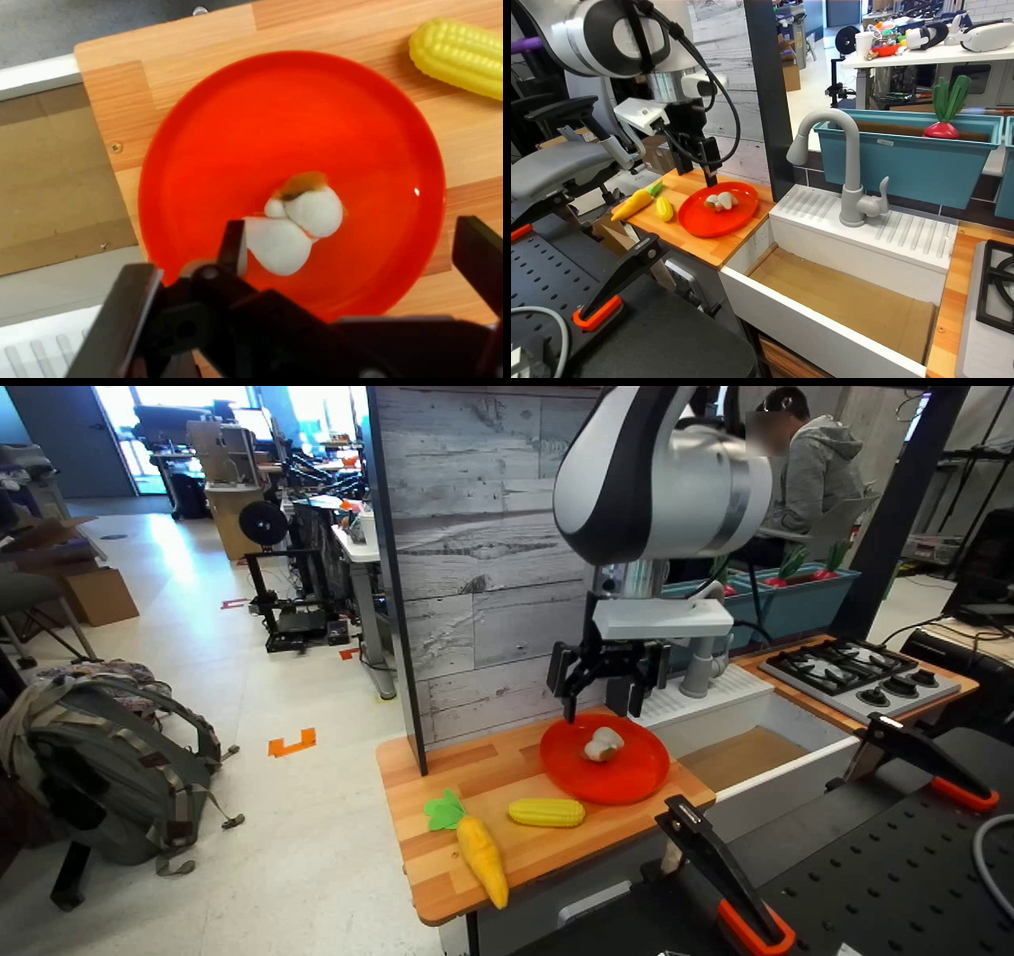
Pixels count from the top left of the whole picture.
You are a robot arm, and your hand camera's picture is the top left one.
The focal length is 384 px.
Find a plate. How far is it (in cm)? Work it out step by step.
Pixel: (291, 121)
Edges: (149, 147), (444, 213)
Size in pixels = sqrt((444 - 149)**2 + (213 - 147)**2) = 302 px
Actual size ~ 19.4 cm
Depth = focal length * actual size / size in pixels = 384 * 19.4 / 302 = 24.7 cm
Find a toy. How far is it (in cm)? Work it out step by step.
Pixel: (282, 244)
Edges: (255, 257), (332, 190)
Size in pixels = sqrt((332 - 255)**2 + (257 - 190)**2) = 102 px
Actual size ~ 6.5 cm
Depth = focal length * actual size / size in pixels = 384 * 6.5 / 102 = 24.5 cm
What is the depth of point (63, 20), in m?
0.764
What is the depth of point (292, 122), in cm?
25.3
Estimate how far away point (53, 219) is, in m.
0.352
